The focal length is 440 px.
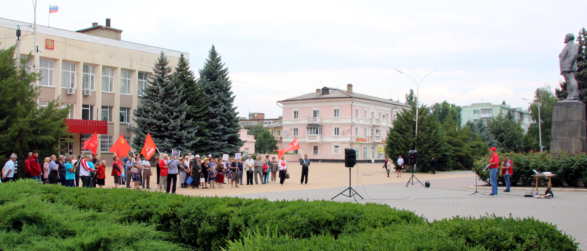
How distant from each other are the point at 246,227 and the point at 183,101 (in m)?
34.0

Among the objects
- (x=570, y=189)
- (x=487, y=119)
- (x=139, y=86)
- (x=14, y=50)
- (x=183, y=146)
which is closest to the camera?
(x=570, y=189)

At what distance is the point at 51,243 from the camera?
5.66 meters

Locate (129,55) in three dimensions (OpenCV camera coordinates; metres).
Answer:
(-16.01, -6.86, 42.66)

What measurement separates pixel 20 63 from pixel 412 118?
3200 centimetres

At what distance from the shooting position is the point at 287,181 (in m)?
26.9

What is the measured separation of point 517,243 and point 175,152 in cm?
1841

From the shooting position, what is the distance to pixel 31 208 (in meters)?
6.68

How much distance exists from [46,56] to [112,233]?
122 ft

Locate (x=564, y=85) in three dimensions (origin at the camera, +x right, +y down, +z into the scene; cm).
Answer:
(2631, -385, 4241)

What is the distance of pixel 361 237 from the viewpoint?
4426mm

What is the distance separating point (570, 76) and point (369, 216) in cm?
1958

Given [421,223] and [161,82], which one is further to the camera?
[161,82]

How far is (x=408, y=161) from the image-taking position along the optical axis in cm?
3956

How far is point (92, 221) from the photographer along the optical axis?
667cm

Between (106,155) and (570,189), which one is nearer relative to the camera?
(570,189)

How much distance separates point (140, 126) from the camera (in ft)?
127

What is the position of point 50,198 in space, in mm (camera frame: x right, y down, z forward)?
(-4718, 1426, 8500)

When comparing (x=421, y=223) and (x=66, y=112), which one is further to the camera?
(x=66, y=112)

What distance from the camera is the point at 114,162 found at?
58.2ft

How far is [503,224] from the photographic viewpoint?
15.6 ft

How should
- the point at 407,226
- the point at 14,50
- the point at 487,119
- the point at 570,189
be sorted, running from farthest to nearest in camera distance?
the point at 487,119 > the point at 14,50 > the point at 570,189 > the point at 407,226

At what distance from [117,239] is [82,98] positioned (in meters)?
38.9
